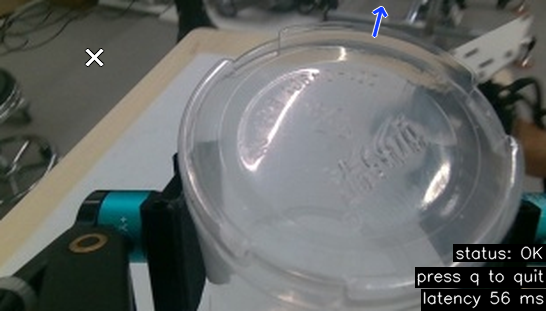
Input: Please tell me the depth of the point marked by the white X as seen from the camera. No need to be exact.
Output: 1.9 m
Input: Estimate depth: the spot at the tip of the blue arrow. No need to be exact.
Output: 2.1 m
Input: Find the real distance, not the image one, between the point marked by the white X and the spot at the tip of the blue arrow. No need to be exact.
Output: 1.5 m
